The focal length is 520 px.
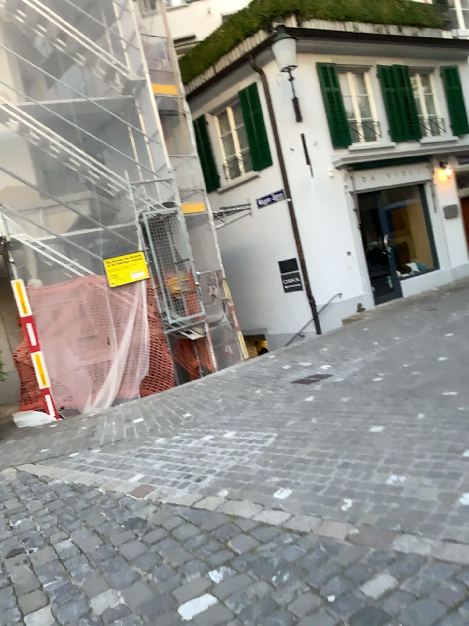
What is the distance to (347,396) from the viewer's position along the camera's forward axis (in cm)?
491

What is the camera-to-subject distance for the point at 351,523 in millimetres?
2666

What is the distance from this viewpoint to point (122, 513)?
11.3 ft

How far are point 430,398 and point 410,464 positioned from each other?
4.31ft

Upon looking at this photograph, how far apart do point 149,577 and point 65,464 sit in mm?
2519

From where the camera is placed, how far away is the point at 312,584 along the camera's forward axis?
225cm

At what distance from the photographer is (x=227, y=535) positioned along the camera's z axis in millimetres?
2840

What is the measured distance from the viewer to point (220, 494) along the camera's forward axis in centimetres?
339

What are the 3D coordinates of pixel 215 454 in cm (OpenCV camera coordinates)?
(-15, 119, 415)

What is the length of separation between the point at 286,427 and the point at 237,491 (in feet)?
3.70

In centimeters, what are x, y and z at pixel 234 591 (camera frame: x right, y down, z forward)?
(1, 128, 232)

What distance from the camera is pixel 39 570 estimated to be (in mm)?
2877

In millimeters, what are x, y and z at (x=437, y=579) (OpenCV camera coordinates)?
(823, 1103, 2094)

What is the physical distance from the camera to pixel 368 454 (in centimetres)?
345

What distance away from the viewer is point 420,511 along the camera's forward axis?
262 cm
